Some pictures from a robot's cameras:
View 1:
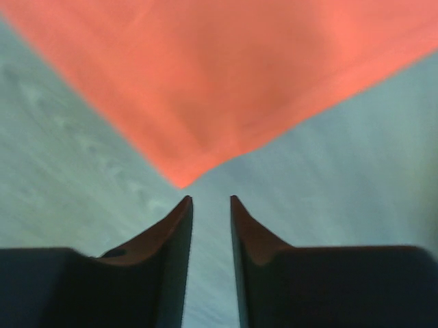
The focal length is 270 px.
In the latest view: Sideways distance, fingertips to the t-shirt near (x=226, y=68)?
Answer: Just about 0.9 cm right.
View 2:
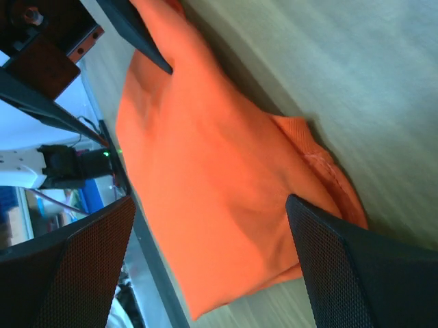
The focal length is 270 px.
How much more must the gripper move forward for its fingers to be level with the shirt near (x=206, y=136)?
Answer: 4.8 cm forward.
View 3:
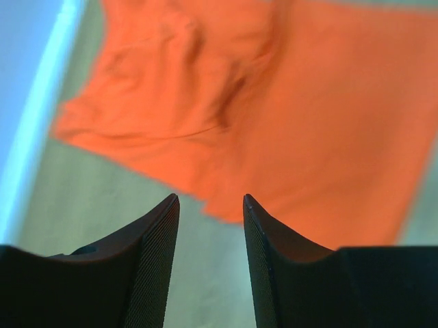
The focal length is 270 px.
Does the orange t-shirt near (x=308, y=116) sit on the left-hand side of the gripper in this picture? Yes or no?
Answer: no
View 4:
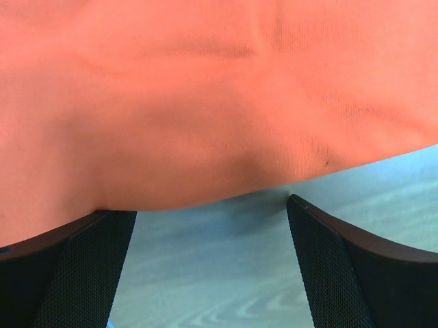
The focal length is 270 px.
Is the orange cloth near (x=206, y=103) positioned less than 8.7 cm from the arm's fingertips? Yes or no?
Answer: yes
